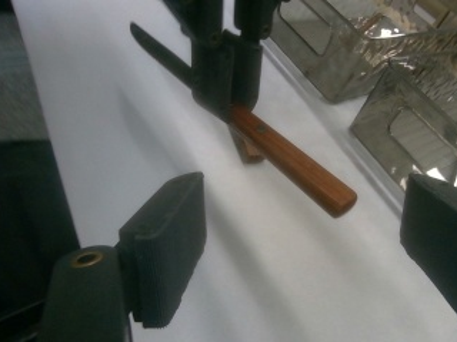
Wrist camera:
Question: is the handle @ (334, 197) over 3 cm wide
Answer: nope

